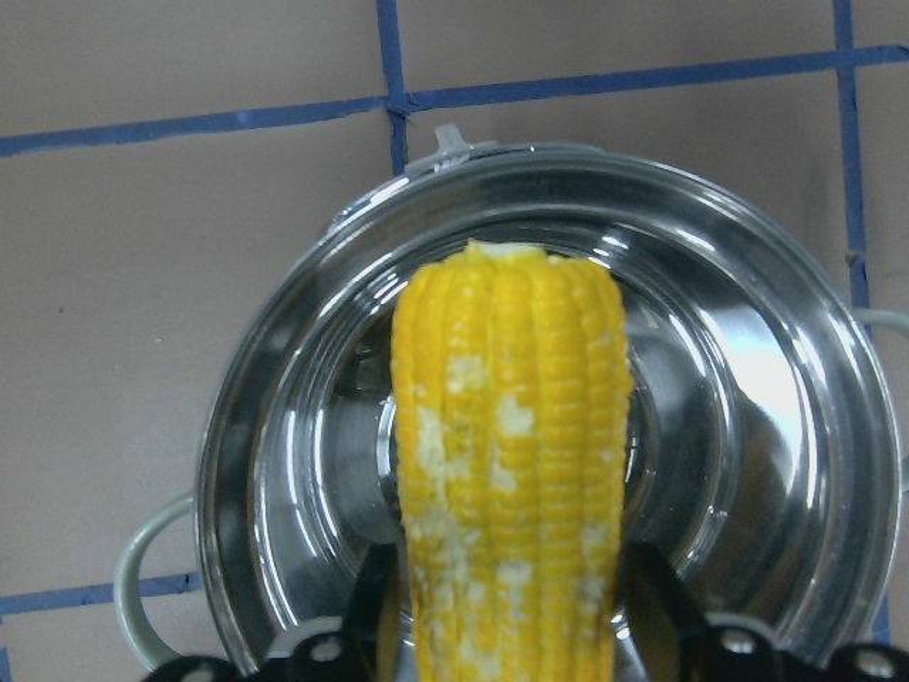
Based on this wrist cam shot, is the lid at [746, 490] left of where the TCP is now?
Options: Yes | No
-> No
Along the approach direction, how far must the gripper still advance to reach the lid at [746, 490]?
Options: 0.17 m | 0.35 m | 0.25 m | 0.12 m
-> 0.12 m
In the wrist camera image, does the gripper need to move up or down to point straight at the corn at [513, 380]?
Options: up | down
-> up
